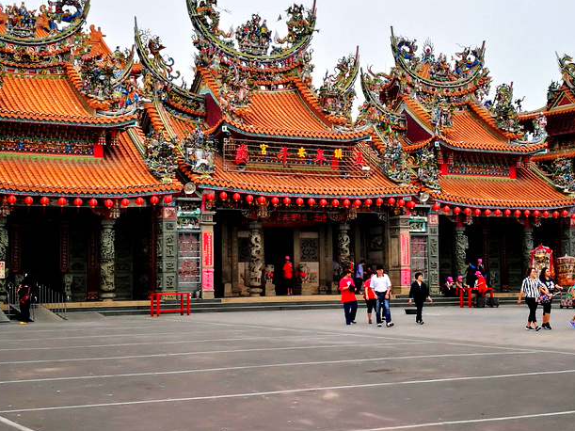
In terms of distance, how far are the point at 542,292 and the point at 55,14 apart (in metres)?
24.1

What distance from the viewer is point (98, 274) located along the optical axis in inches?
1351

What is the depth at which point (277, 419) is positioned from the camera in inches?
377

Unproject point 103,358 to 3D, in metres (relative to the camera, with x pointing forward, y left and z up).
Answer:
(15.80, 3.31, -2.55)

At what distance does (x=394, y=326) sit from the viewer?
23.7m

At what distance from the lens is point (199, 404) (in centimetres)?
1058

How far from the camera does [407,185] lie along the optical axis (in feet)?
123

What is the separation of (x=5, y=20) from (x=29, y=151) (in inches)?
355

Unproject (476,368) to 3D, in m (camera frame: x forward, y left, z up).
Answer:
(13.79, -2.96, -2.39)

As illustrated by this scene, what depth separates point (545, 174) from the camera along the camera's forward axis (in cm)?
4455

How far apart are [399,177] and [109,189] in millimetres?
12963

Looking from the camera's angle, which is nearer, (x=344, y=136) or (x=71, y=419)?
(x=71, y=419)

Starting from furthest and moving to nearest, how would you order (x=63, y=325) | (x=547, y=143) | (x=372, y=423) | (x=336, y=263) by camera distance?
(x=547, y=143) → (x=336, y=263) → (x=63, y=325) → (x=372, y=423)

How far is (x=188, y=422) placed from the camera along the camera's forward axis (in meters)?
9.40

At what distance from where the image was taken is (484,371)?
44.1 ft

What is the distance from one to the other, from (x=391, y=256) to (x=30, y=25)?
17951 mm

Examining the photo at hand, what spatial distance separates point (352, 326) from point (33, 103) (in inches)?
661

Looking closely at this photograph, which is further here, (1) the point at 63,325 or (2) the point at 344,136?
(2) the point at 344,136

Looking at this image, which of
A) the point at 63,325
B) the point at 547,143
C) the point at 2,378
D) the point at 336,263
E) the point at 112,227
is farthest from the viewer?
the point at 547,143

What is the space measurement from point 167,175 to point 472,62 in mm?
20497

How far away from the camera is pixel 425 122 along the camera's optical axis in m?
42.7

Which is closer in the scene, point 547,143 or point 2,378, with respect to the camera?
point 2,378

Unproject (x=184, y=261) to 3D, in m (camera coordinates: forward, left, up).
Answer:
(33.74, 3.93, -1.75)
